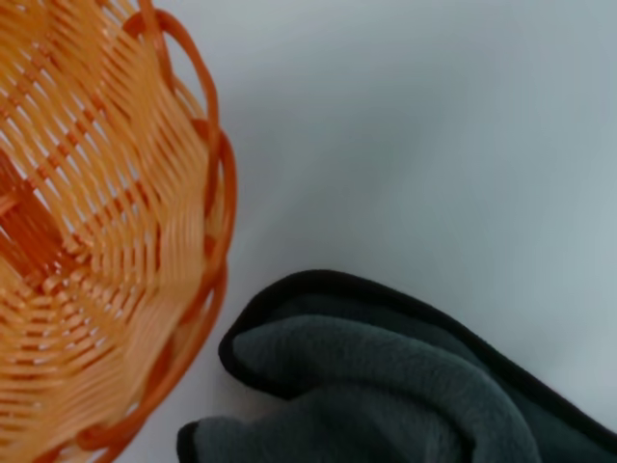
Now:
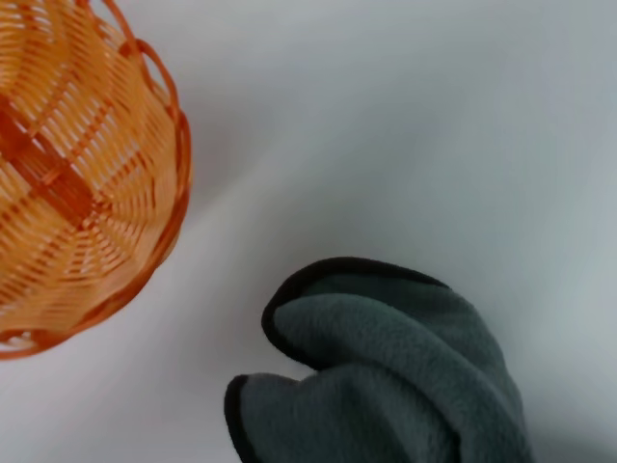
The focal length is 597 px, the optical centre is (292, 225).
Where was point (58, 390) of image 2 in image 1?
out of view
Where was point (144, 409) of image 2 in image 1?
out of view
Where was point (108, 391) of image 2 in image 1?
out of view
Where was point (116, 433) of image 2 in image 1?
out of view
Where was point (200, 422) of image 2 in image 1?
out of view
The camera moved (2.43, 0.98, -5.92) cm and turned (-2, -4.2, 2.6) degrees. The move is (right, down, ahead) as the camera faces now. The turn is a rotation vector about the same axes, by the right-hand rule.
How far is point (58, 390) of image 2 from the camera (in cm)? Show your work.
Match in image 1: out of view, so can't triangulate
Depth by eye ~ 26.1 cm
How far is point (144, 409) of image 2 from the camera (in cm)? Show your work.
Match in image 1: out of view, so can't triangulate
Depth by eye ~ 25.8 cm
